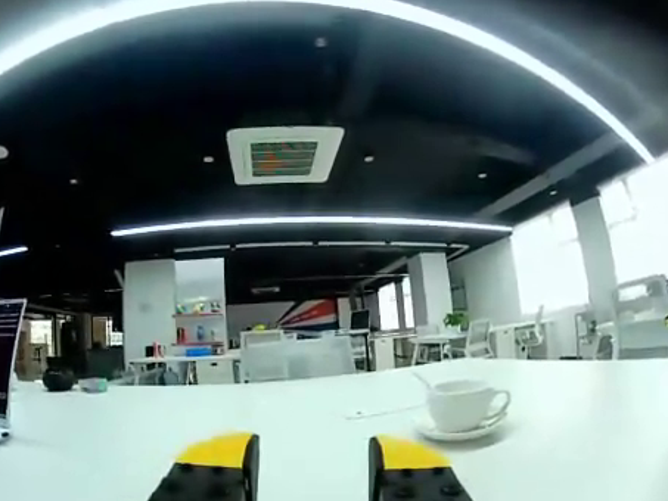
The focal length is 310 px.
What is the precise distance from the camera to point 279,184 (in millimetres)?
3411

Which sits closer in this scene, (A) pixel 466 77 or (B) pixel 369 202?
(A) pixel 466 77

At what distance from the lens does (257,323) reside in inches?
202.82

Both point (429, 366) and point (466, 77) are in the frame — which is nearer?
point (429, 366)

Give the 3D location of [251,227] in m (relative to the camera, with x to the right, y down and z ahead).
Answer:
(-1.241, -0.363, 4.619)

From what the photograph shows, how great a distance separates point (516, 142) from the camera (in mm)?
2915

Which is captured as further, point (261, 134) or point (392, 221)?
point (392, 221)

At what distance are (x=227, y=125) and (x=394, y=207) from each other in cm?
266.6

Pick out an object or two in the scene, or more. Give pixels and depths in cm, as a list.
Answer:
- white table (105, 467): 24.3 cm
- white coffee cup (465, 401): 35.1 cm
- white saucer (460, 432): 34.3 cm

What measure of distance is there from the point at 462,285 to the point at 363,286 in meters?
2.540

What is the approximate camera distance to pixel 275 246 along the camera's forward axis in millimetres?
5503

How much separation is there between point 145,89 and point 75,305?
4.474 metres

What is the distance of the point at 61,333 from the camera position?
3.736m

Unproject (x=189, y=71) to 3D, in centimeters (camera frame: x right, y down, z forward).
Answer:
(-93.7, -128.3, 172.7)

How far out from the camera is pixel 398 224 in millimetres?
5040

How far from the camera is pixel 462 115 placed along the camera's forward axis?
2557mm

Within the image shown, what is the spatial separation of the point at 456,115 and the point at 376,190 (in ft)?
5.001

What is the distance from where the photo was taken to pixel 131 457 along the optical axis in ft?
0.970
